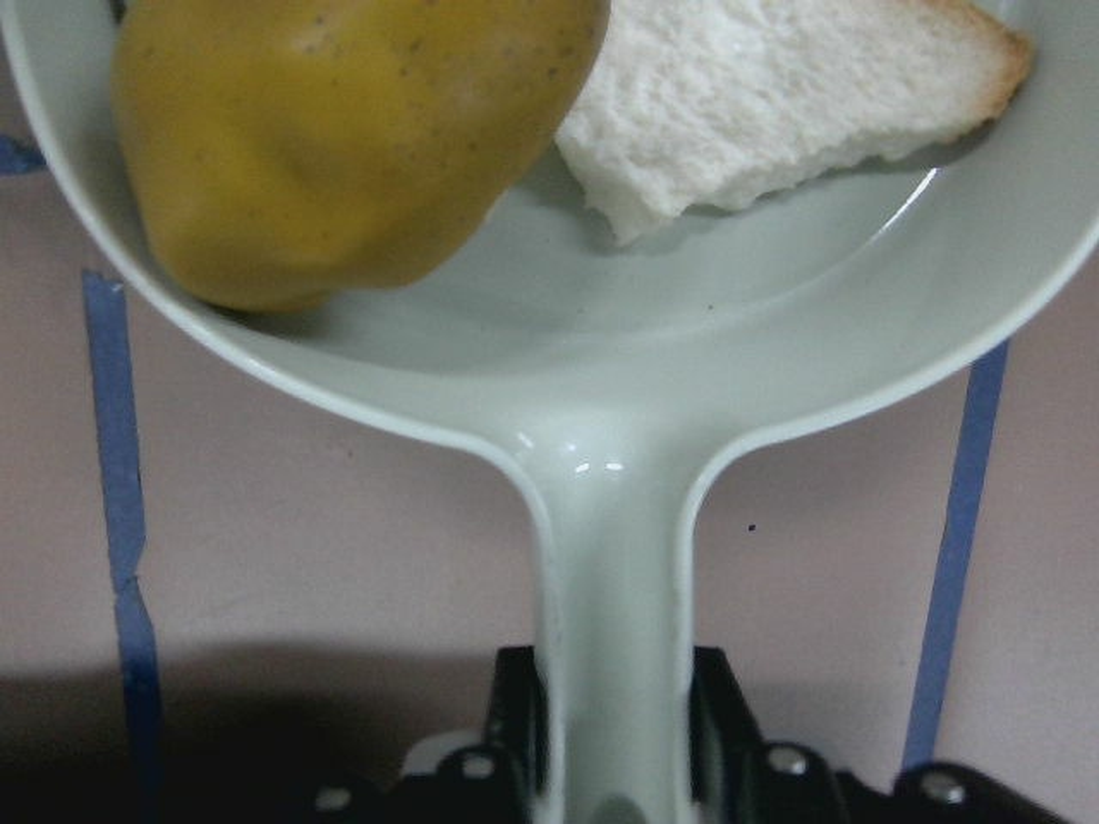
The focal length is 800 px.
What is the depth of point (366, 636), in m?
0.231
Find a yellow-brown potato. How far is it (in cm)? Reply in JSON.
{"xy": [318, 146], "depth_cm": 11.8}
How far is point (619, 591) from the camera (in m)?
0.147
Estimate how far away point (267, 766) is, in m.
0.238
